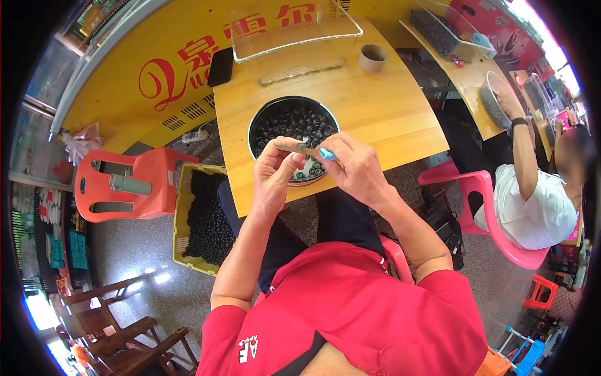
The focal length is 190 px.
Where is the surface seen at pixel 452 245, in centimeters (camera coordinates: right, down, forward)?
(55.1, 18.5, 53.3)

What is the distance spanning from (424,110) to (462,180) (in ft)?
1.27

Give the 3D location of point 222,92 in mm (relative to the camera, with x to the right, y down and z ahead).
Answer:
(-236, -302, 471)

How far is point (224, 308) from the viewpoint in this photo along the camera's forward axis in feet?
0.91

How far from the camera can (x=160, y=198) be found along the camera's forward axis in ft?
2.30

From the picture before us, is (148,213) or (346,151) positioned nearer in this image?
(346,151)

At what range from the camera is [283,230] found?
21.52 inches

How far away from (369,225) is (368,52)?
527mm

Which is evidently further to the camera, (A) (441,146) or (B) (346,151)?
(A) (441,146)

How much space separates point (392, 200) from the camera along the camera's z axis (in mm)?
294

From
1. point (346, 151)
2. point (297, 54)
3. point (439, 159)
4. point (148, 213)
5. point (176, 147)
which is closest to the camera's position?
point (346, 151)

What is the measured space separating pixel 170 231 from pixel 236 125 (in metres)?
0.93

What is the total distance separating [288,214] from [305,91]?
63.5 cm

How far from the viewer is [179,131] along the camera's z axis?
96.0 cm

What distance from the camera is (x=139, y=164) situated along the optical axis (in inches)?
27.47

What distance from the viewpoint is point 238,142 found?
454 mm

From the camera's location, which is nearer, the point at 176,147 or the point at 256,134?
the point at 256,134

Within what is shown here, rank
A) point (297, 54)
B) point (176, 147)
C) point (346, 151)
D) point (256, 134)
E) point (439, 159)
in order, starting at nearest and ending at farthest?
1. point (346, 151)
2. point (256, 134)
3. point (297, 54)
4. point (439, 159)
5. point (176, 147)

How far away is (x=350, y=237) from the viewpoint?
0.53 meters

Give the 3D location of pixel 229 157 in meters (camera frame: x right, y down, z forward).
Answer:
(-0.187, -0.097, 0.455)

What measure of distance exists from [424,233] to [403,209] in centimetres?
6.7

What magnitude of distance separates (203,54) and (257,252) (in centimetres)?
68.1

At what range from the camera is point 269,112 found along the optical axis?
1.442 feet
